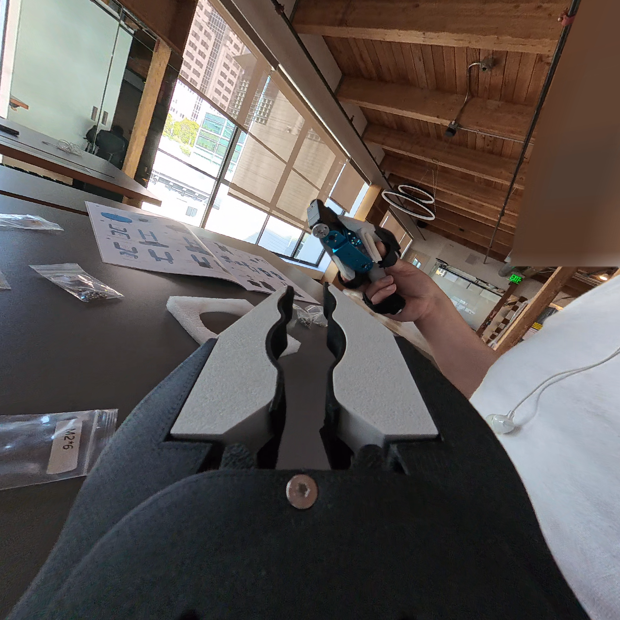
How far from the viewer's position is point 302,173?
473.5cm

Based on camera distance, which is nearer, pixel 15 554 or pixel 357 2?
pixel 15 554

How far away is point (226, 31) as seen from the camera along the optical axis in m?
2.825

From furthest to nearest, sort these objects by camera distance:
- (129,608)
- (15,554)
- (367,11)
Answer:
(367,11), (15,554), (129,608)

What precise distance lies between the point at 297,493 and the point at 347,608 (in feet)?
0.058

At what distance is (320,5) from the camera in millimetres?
2898

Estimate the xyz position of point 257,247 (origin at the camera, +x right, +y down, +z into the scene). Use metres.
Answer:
(-0.190, -0.227, 0.944)

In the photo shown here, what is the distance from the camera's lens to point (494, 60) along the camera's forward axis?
2611mm

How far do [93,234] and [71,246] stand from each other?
0.073 metres

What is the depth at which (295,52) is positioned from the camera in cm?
336.6

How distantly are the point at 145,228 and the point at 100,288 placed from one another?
0.276 m

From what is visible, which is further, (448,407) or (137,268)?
(137,268)

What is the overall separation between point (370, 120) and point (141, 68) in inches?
162.23

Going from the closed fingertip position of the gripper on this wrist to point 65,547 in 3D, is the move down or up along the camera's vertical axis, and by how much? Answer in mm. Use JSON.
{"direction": "down", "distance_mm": 57}

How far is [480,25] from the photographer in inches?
83.76

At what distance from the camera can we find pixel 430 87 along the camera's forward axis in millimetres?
3394

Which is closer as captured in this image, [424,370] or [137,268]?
[424,370]

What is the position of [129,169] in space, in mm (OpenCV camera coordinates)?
(-1727, -1339, 2483)

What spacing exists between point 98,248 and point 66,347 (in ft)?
0.713

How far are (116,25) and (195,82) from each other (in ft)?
3.312

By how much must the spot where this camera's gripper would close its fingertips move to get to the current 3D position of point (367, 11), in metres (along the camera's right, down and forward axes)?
(0.584, -2.991, 2.465)

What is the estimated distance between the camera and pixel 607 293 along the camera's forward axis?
0.238 meters

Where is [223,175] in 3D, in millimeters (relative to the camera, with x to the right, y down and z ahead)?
(-1278, -1997, 3862)

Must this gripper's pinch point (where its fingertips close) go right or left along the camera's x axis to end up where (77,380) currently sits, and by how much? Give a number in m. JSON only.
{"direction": "left", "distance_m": 0.146}

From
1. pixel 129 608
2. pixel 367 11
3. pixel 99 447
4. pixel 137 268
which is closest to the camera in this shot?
pixel 129 608

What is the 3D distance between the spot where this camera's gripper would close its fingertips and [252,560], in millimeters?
124

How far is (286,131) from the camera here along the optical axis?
4018 millimetres
